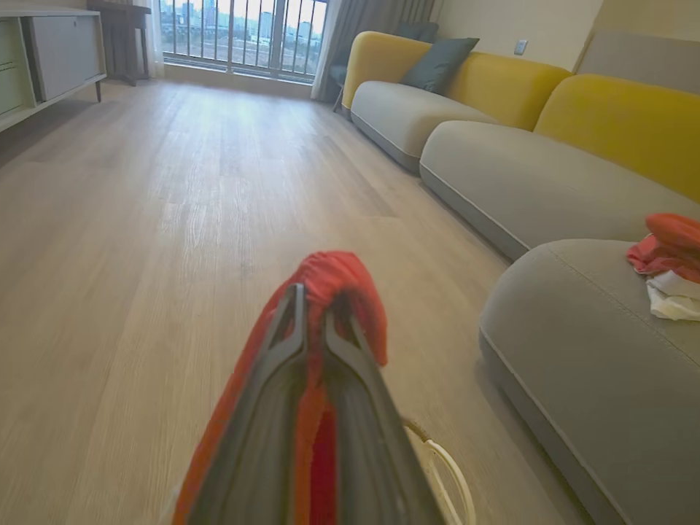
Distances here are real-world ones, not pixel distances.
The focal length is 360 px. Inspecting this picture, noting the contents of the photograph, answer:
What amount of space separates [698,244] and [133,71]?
142.14 inches

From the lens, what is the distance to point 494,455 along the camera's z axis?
2.256 ft

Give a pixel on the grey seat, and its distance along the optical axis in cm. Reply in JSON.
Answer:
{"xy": [627, 379], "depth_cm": 52.1}

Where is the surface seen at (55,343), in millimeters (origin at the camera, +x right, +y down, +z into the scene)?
(-597, 164, 671)

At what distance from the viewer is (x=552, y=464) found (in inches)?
27.32

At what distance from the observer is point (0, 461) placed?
48.6 centimetres

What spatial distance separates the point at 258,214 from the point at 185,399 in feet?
2.543

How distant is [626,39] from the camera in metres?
1.850

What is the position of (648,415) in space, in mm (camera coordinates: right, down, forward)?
(398, 205, 492)

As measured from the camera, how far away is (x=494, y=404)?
788 millimetres

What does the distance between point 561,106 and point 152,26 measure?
3.156 metres

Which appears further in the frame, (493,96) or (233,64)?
(233,64)

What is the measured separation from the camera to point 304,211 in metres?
1.395

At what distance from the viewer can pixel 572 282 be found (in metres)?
0.621

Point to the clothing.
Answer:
(337, 270)

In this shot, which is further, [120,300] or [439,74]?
[439,74]

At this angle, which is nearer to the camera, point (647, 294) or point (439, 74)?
point (647, 294)

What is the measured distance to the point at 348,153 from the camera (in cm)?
217.8

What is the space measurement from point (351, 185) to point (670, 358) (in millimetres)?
1411
